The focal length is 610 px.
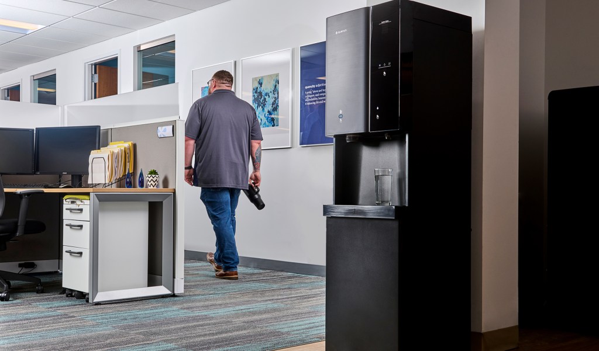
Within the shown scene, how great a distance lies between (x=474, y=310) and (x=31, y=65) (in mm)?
7491

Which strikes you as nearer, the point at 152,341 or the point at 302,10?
the point at 152,341

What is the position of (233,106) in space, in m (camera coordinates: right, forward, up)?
(-0.45, 4.14, 0.47)

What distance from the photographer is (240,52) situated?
5277mm

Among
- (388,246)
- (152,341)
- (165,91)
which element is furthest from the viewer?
(165,91)

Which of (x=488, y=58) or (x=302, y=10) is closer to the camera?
(x=488, y=58)

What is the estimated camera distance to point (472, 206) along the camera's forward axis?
232 centimetres

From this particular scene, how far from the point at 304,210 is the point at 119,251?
63.6 inches

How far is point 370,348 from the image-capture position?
6.72ft

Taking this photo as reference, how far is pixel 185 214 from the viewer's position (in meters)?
5.78

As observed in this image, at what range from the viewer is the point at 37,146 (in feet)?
13.9

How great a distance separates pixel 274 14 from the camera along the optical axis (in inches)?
195

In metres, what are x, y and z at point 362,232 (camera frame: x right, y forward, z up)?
(0.22, 2.10, -0.20)

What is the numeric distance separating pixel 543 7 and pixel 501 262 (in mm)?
1362

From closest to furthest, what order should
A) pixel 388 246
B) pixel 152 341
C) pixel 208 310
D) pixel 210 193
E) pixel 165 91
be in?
pixel 388 246 → pixel 152 341 → pixel 208 310 → pixel 210 193 → pixel 165 91

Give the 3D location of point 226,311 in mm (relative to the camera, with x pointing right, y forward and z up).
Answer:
(-370, 3082, -688)

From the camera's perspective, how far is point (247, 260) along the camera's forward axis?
5.09 m

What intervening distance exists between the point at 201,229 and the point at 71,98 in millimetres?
2981

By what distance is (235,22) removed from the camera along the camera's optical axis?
5328 mm

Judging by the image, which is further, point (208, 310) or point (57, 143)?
point (57, 143)

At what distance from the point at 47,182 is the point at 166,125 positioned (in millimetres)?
1412

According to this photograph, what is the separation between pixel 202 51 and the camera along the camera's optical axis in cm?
568

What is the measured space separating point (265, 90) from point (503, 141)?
2869 mm
